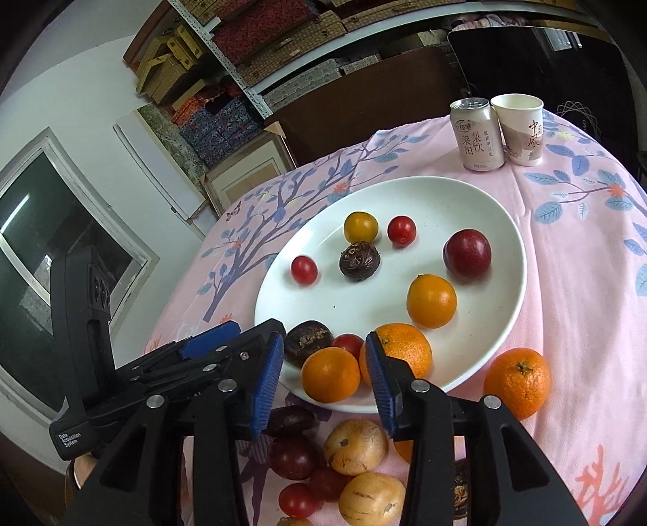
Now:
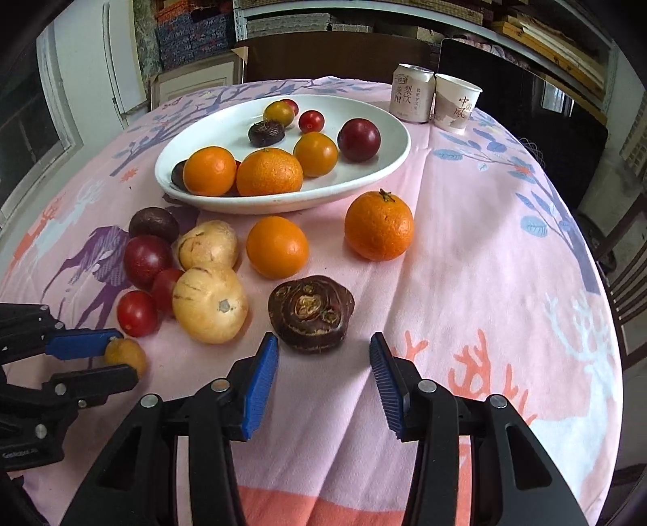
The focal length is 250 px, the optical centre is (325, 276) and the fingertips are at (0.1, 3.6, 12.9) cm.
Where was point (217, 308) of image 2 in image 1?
[383, 512]
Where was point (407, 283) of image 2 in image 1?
[542, 430]
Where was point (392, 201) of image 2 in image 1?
[529, 371]
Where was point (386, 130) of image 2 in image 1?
[483, 215]
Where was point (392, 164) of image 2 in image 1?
[518, 298]
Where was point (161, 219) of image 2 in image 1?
[296, 417]
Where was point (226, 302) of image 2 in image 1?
[389, 504]
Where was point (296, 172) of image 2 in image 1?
[425, 356]
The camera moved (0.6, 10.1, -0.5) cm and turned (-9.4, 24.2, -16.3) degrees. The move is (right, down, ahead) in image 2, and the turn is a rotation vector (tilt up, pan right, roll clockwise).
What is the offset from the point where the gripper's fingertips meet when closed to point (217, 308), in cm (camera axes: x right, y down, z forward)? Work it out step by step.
Same point in image 1: (383, 512)
Lens distortion: too large to triangulate
Depth ≈ 11.1 cm
Right of the camera ≈ -5.2 cm
Down from the camera ≈ 1.5 cm
From the fingertips = (right, down, depth) - fingertips = (-5.2, 1.5, 11.1) - (0.1, 3.6, 12.9) = (-5.3, -2.1, -1.8) cm
Between the fingers? no
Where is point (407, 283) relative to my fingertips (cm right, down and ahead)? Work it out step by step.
Same point in image 1: (542, 430)
Lens distortion: too large to triangulate
Depth ≈ 14.8 cm
Right of the camera ≈ 5.1 cm
Down from the camera ≈ 0.4 cm
From the fingertips = (right, down, depth) - fingertips = (5.1, 0.4, 14.8) - (0.1, 3.6, 12.9) = (5.0, -3.2, 1.9) cm
Between the fingers? no
